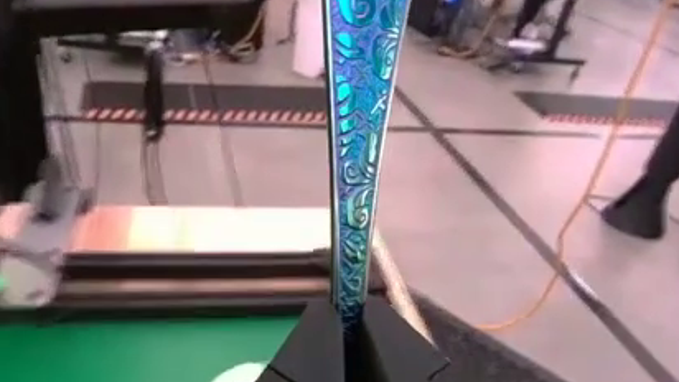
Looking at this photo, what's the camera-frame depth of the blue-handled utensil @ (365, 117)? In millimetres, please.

94

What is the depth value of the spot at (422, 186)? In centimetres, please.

255.7

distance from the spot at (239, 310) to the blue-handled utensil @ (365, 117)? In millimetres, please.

392

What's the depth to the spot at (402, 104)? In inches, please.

135.0

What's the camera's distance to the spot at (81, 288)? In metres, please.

0.435

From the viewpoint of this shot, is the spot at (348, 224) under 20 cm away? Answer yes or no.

yes

